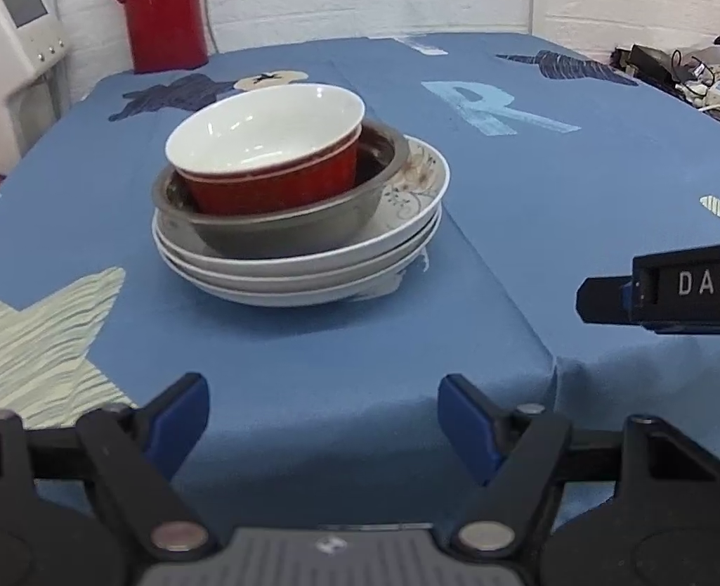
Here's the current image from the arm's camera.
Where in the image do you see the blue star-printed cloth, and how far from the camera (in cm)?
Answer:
(460,225), 36 centimeters
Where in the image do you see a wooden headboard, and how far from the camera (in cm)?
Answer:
I can't spot any wooden headboard.
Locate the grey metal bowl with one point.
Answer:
(277,228)
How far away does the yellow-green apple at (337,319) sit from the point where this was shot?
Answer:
No yellow-green apple in view, so I can't say.
